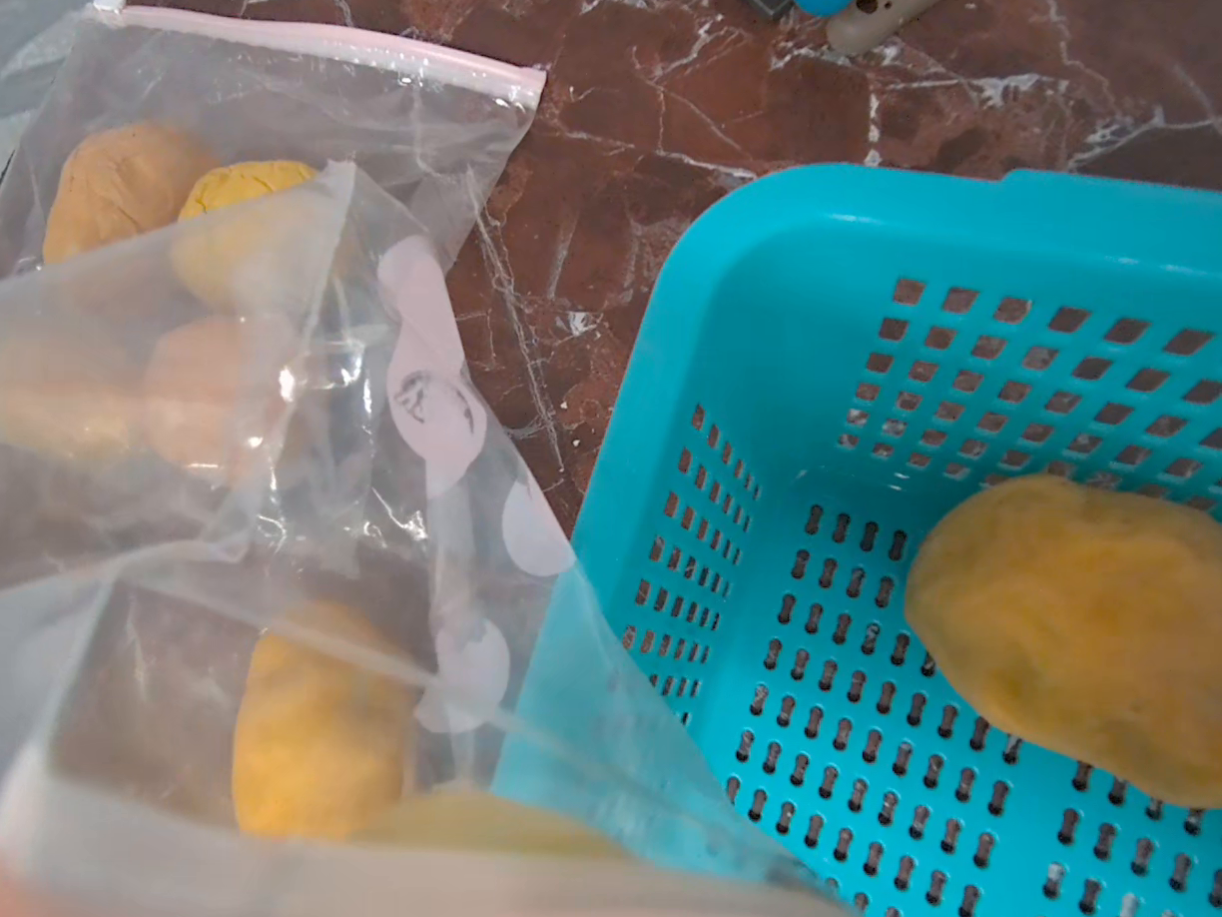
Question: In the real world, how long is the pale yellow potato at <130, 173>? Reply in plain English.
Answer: Around 7.0 centimetres long.

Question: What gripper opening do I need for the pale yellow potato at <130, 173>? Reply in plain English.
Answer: About 4.7 centimetres.

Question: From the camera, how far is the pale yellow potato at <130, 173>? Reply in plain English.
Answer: The pale yellow potato at <130, 173> sits about 28.9 centimetres away.

